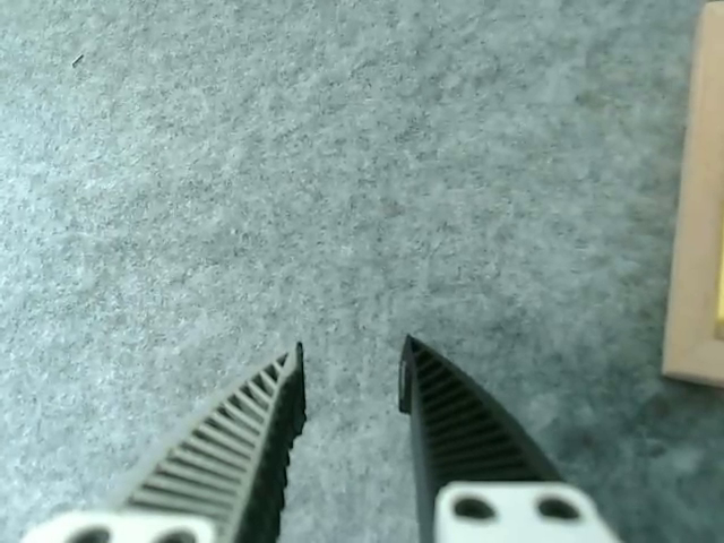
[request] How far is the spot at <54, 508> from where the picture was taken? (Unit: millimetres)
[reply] 189 millimetres
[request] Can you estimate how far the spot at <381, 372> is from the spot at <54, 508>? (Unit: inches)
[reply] 5.3 inches
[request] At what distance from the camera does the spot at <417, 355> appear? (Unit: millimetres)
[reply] 122 millimetres
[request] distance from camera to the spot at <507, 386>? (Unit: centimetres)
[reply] 14.8 centimetres
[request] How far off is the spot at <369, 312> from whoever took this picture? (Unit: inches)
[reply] 6.7 inches
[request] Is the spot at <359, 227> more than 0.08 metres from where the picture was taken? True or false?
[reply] True
